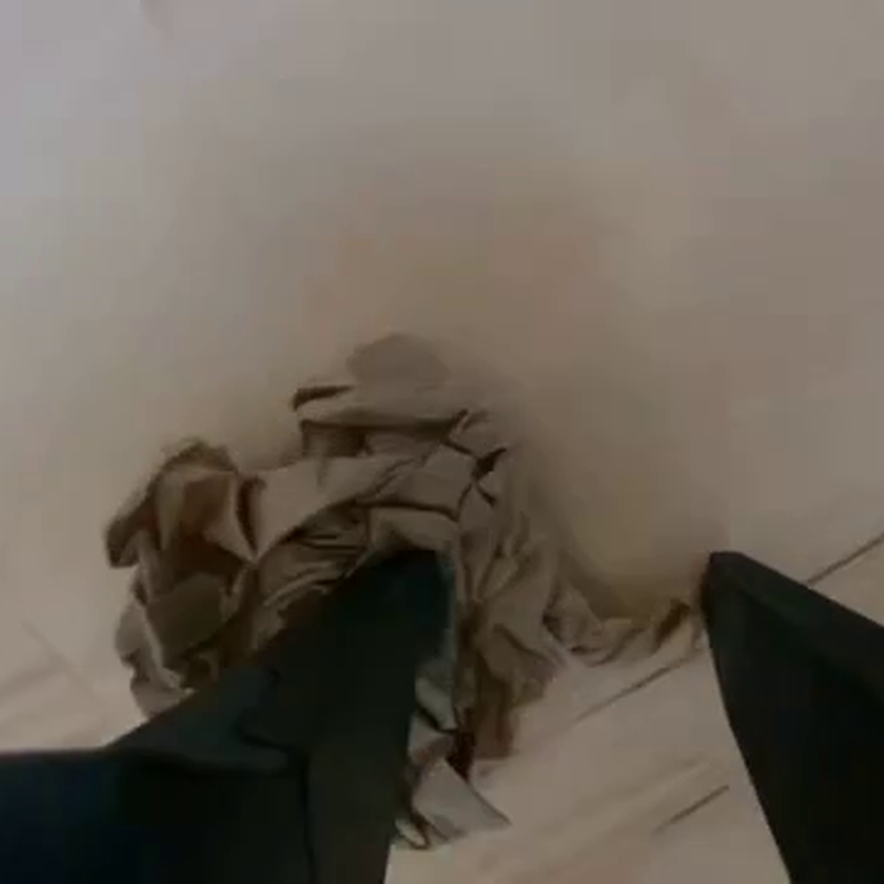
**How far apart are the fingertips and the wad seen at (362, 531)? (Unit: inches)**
1.2 in

